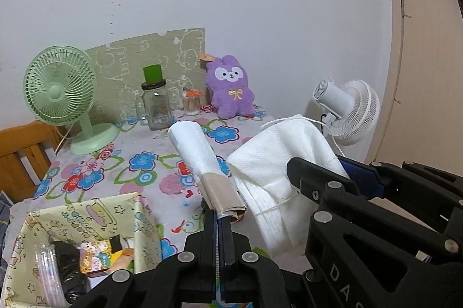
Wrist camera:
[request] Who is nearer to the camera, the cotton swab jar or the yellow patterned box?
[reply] The yellow patterned box.
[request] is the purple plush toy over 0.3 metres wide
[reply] No.
